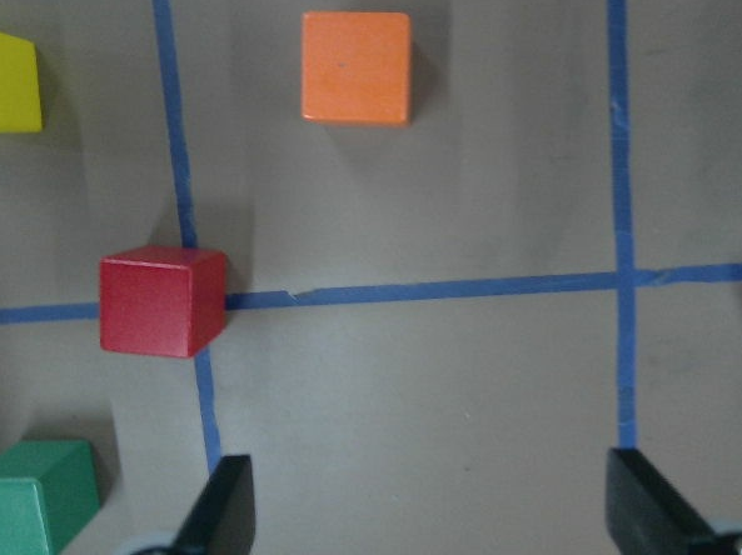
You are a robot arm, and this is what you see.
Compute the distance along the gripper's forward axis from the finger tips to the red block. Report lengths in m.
0.135 m
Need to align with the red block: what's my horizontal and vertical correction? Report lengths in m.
left by 0.124 m / up by 0.027 m
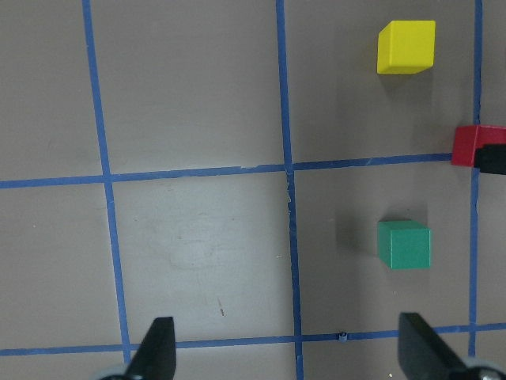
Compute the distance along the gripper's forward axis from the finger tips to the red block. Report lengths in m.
0.282 m
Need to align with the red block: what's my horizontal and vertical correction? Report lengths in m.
right by 0.244 m / up by 0.091 m
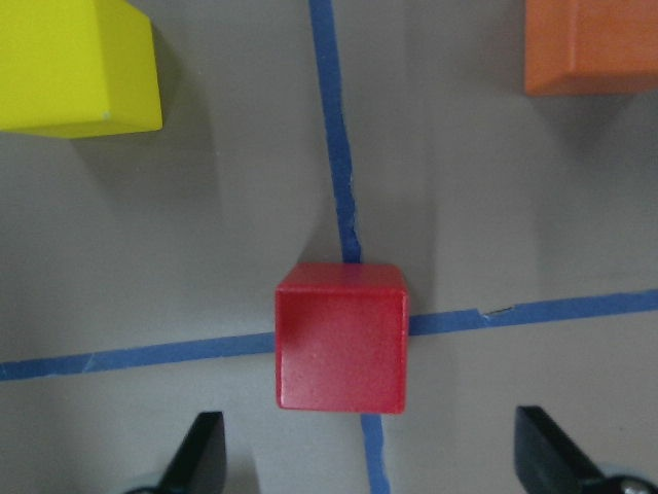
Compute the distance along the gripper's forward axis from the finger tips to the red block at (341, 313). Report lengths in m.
0.011 m
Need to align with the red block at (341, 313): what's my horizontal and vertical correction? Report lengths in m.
left by 0.008 m / up by 0.035 m
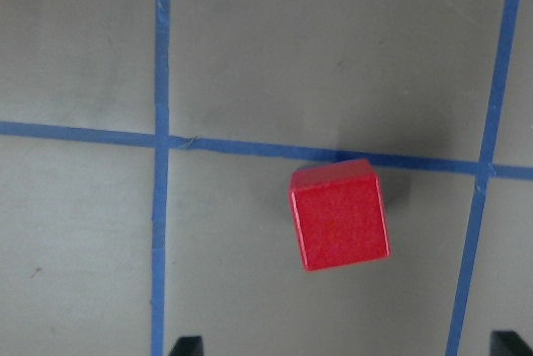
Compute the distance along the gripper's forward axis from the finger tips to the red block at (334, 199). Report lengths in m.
0.105 m
